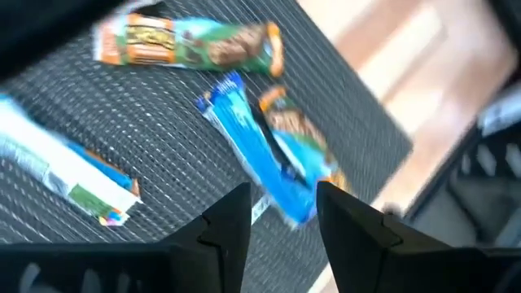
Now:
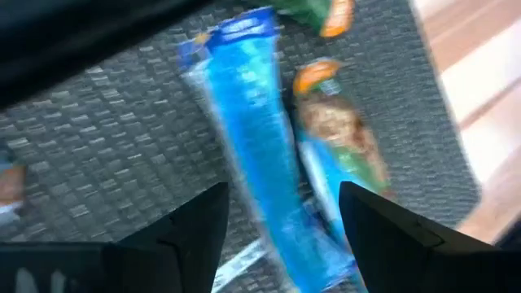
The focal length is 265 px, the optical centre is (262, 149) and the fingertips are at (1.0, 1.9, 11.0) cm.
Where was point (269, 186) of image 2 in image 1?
[260, 162]
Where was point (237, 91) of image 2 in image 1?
[231, 118]
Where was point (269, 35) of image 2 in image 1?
[240, 87]
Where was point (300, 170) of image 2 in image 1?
[277, 149]
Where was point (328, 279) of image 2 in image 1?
[307, 207]
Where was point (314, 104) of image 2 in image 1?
[274, 114]
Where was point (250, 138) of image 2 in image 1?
[243, 140]
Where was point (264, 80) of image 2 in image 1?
[243, 109]
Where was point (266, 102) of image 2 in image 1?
[247, 120]
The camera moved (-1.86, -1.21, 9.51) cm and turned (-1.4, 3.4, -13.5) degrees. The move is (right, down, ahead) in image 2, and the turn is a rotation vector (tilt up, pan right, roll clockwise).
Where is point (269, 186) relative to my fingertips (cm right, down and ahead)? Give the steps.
Match in image 1: (260, 162)
Lens distortion: small
Corrected for the turn = (260, 162) rotated by (1.4, -3.4, 13.5) degrees = (242, 153)
Shift in y = 153 - 186 = -33 px
Pixels from centre = 153 - 149 = 4 px
Depth = (focal length * move down - pixels from centre * move ahead) / shift = (265 * (-1.21) - 4 * 9.51) / (-33) = (-320.65 - 38.04) / (-33) = -358.69 / (-33) = 10.9 cm
Right of the camera = (x - centre x) * depth / focal length = (269 - 262) * 10.9 / 265 = 0.3 cm
Down from the camera = (y - centre y) * depth / focal length = (186 - 149) * 10.9 / 265 = 1.5 cm
From the fingertips = (right, down, depth) - fingertips = (0.3, 1.5, 10.9) - (1.0, 1.9, 11.0) = (-0.7, -0.4, -0.1) cm
Between the fingers? yes
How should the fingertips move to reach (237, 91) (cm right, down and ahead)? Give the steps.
Match in image 1: (231, 118)
Lens distortion: small
Corrected for the turn = (231, 118) rotated by (1.4, -3.4, 13.5) degrees = (224, 103)
Shift in x = 224 - 237 = -13 px
Pixels from centre = 224 - 262 = -38 px
Depth = (focal length * move right - pixels from centre * move ahead) / shift = (265 * (-1.86) - (-38) * 9.51) / (-13) = (-492.9 - (-361.38)) / (-13) = -131.52 / (-13) = 10.1 cm
Right of the camera = (x - centre x) * depth / focal length = (237 - 262) * 10.1 / 265 = -1.0 cm
Down from the camera = (y - centre y) * depth / focal length = (91 - 149) * 10.1 / 265 = -2.2 cm
From the fingertips = (right, down, depth) - fingertips = (-1.0, -2.2, 10.1) - (1.0, 1.9, 11.0) = (-2.0, -4.1, -0.9) cm
Between the fingers? no
